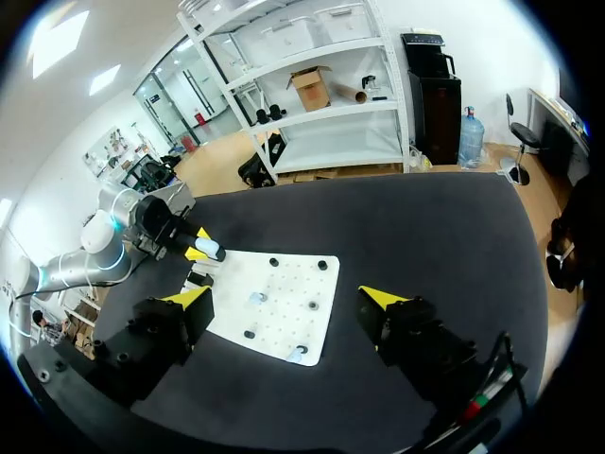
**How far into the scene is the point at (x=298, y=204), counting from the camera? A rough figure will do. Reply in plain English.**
Roughly 16 inches from the viewpoint.

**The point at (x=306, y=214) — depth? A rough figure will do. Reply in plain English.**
Roughly 15 inches.

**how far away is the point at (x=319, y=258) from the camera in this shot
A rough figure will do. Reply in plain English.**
12 inches, roughly.

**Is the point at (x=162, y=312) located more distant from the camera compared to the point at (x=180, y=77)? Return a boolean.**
False

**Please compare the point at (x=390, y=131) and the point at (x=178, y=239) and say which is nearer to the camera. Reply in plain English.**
The nearer one is the point at (x=178, y=239).

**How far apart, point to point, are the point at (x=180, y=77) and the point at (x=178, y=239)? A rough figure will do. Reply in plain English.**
It's about 161 inches.

